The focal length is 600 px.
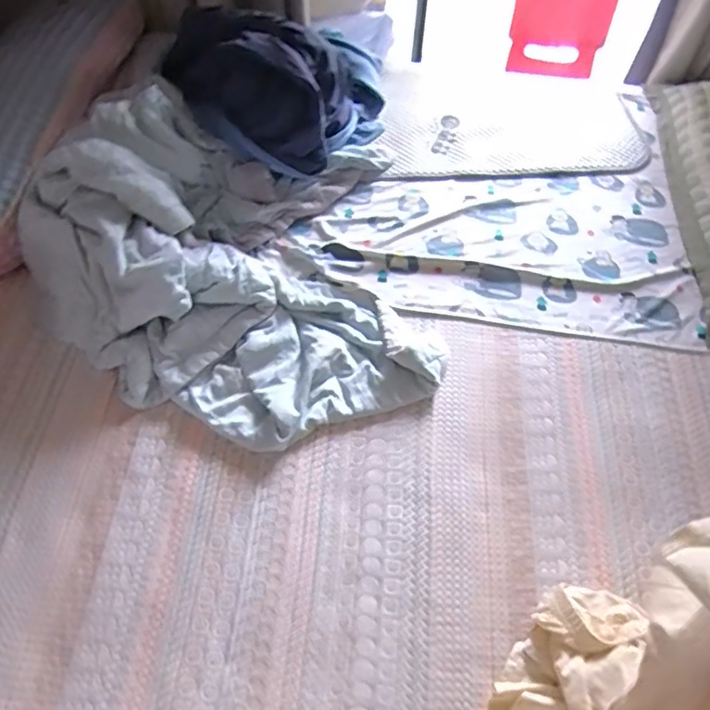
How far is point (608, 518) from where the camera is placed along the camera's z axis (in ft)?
2.81

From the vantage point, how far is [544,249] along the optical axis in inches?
44.74

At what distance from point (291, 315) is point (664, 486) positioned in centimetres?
62.7

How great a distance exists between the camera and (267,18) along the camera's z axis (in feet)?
3.83

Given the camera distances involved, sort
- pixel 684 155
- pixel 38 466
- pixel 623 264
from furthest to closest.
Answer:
pixel 684 155 → pixel 623 264 → pixel 38 466

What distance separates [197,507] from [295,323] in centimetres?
33.1

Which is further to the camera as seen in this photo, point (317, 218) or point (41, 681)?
point (317, 218)

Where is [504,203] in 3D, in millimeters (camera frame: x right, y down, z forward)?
(304, -308, 1205)

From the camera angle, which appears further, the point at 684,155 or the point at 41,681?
the point at 684,155

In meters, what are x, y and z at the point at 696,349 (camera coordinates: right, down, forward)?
(0.579, -0.010, 1.016)

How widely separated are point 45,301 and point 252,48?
0.57 metres

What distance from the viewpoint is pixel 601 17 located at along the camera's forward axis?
162.8cm

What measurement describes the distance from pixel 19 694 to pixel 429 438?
0.60 metres

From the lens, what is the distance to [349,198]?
3.925ft

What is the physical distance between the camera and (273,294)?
1.00 m

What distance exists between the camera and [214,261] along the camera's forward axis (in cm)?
98.6

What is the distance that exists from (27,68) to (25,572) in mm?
950

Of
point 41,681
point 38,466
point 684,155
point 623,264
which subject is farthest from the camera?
point 684,155

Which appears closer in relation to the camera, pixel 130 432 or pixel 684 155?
pixel 130 432

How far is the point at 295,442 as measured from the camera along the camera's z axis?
90.9cm

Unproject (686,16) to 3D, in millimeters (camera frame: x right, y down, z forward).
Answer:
(746, -763, 1313)

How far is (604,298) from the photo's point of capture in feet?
3.49

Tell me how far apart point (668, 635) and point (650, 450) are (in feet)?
1.53
